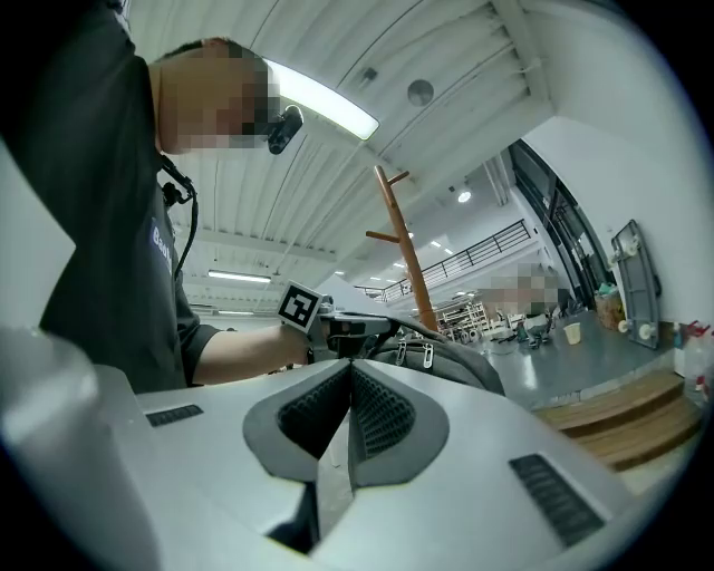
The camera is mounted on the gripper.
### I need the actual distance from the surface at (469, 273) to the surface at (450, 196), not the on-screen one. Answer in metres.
Best guess: 2.609 m.

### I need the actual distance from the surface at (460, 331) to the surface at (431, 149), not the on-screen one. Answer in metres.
Best guess: 4.666 m.

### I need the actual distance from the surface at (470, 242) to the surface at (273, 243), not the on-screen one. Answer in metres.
Best guess: 5.751 m.

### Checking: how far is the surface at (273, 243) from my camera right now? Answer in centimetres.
Roughly 256.8 cm.

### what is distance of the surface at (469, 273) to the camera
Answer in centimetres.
I'd estimate 511.0 cm.

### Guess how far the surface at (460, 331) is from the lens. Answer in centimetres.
Maybe 437.2 cm.

